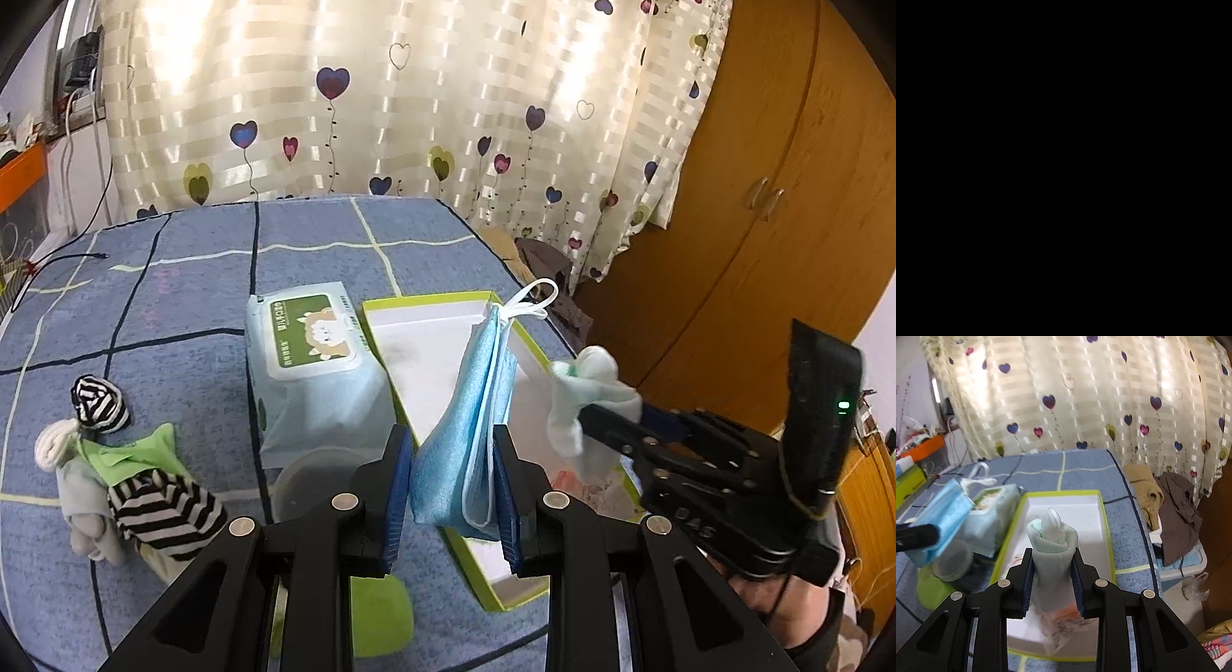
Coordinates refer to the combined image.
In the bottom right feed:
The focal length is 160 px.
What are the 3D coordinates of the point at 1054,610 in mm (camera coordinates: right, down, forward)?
(-7, 90, 113)

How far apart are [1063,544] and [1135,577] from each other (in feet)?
0.486

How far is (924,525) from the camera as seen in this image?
95 millimetres

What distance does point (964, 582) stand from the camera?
17.0 centimetres

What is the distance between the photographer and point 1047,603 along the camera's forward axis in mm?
109

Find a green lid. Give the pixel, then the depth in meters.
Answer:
(929, 587), 0.133 meters

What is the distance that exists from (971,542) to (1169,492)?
765 millimetres

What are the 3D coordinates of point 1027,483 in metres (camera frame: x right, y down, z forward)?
(-0.099, -0.059, 0.428)

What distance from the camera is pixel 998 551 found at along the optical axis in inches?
8.78

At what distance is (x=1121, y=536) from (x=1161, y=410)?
25.45 inches

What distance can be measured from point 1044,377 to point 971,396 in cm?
33.0

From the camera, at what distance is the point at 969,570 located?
0.175 metres

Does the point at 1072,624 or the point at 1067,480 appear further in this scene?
the point at 1067,480

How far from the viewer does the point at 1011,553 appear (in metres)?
0.232

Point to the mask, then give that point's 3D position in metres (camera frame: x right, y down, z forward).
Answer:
(943, 514), at (-0.106, 0.008, 0.110)

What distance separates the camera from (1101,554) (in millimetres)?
231

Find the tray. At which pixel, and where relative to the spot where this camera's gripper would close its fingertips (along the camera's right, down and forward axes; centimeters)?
(1061,492), offset (0.5, -6.5, 19.5)

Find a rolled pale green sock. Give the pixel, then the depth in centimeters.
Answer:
(1051, 543), 10.5 centimeters

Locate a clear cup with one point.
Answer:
(953, 561)

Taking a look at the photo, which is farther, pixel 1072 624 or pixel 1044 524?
pixel 1072 624

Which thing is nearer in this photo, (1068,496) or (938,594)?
(938,594)

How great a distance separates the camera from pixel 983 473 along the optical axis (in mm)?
528
